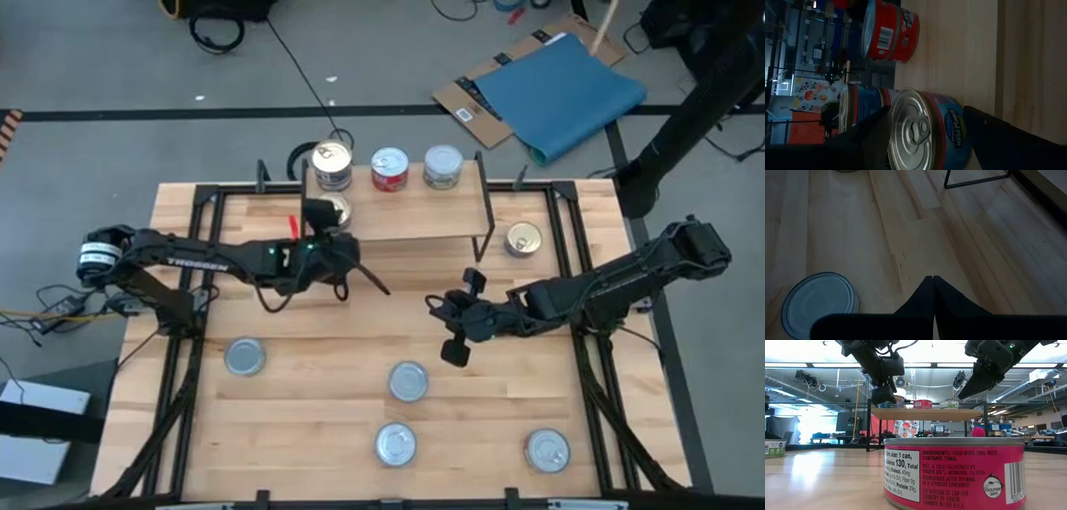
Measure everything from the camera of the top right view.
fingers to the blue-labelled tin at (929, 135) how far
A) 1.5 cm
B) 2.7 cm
A) 1.5 cm
